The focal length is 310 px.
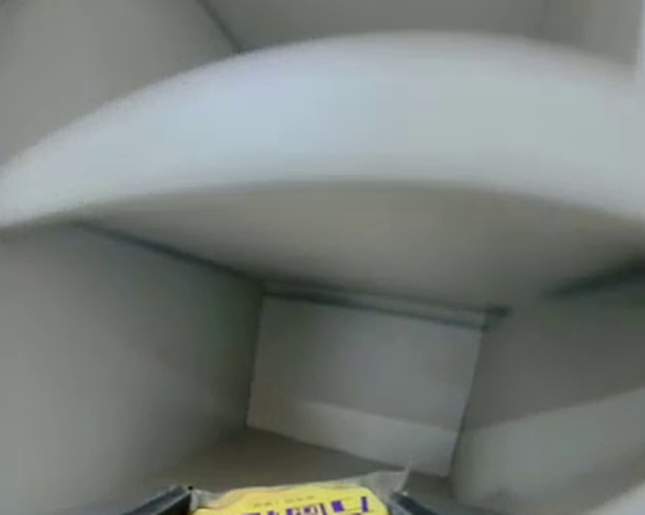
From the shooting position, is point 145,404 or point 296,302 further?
point 296,302

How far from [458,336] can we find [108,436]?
36.4cm

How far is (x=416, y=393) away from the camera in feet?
1.101

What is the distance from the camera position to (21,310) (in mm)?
122

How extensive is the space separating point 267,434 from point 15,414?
1.029ft

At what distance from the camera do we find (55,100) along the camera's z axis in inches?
5.33

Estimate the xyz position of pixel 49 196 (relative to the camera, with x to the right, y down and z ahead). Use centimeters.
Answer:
(-7.7, -2.3, 7.2)

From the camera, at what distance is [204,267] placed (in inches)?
11.34

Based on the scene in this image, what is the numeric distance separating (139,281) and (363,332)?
0.841ft

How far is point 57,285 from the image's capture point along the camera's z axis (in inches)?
5.74

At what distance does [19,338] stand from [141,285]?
0.099 metres

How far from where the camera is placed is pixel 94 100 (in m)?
0.161

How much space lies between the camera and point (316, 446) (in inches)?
13.52

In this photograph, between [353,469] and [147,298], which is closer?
[147,298]

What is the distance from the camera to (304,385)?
370 mm

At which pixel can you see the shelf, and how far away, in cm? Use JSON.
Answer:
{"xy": [401, 127], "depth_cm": 4.8}

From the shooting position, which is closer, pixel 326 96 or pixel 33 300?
pixel 326 96

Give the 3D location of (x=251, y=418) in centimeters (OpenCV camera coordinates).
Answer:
(-9.7, 21.9, 37.5)
